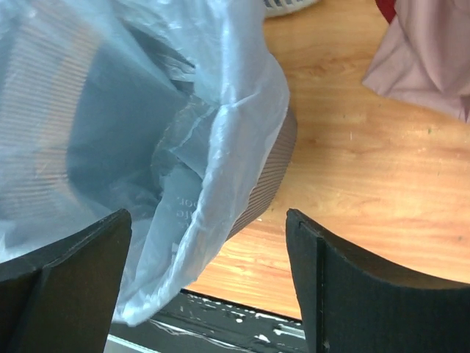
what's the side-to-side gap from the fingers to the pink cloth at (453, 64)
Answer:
That's 259 mm right.
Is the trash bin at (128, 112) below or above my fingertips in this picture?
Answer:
In the picture, the trash bin at (128, 112) is above the fingertips.
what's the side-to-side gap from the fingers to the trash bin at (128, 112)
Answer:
That's 115 mm left.
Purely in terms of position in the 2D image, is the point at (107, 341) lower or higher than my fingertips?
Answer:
The point at (107, 341) is lower in the 2D image.
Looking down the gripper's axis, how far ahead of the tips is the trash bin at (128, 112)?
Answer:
Estimated 248 mm.
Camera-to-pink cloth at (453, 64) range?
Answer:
I'd estimate 340 mm.
